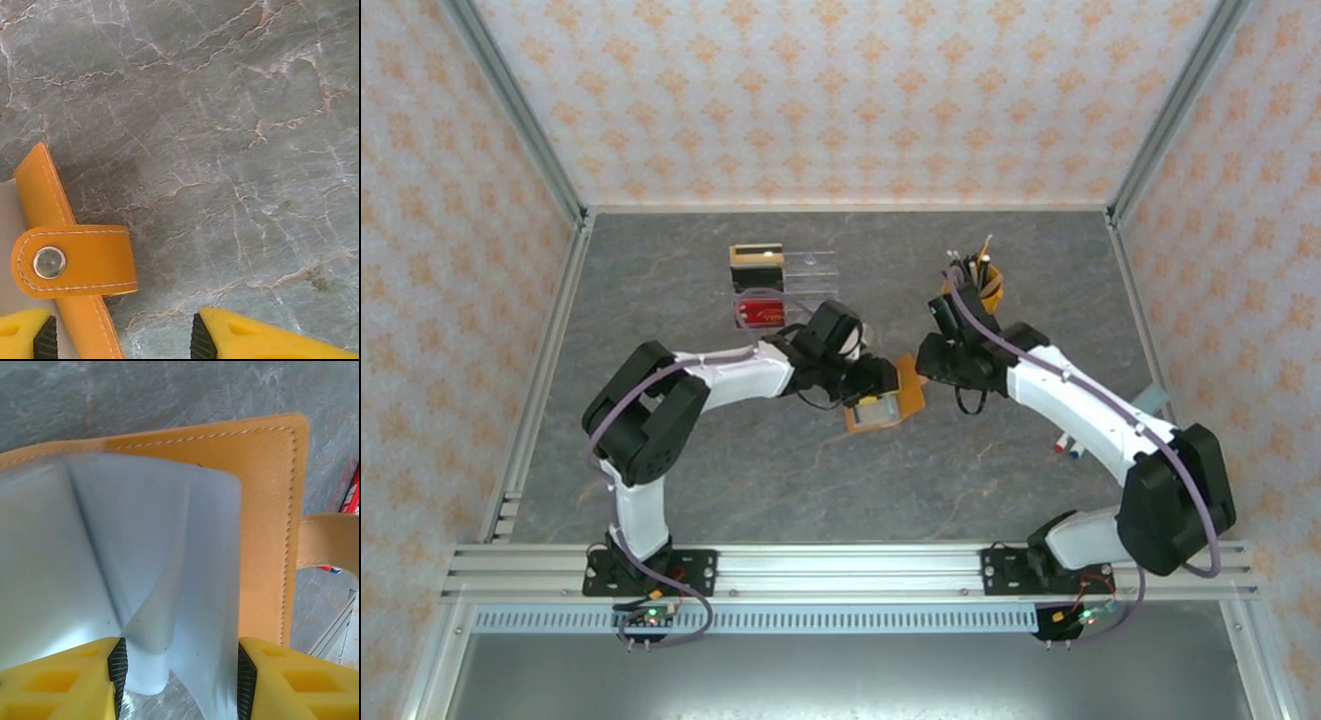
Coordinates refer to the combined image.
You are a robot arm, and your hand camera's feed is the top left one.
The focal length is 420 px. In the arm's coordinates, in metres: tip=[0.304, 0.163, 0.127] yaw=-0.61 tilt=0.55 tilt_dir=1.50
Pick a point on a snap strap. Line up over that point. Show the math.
Snap strap: at (76, 262)
Spot straight below the gripper: (193, 245)
Error right in the image ≈ -0.030 m
Error up in the image ≈ 0.005 m (as if seen from straight overhead; perspective puts the point's pixel below the landing spot)
Image right, in the arm's axes = (cos(yaw), sin(yaw)) = (cos(-0.61), sin(-0.61)) = (0.820, -0.573)
Image up, in the arm's axes = (-sin(yaw), cos(yaw)) = (0.573, 0.820)
Move = error right · image right + error up · image up = -0.030 · (0.820, -0.573) + 0.005 · (0.573, 0.820) = (-0.022, 0.021) m
Goal = tip + move = (0.304, 0.163) + (-0.022, 0.021) = (0.282, 0.184) m
Distance to move = √((-0.022)² + 0.021²) = 0.030 m
Lined up before moving (within 0.02 m)? 0.030 ≥ 0.02, so no
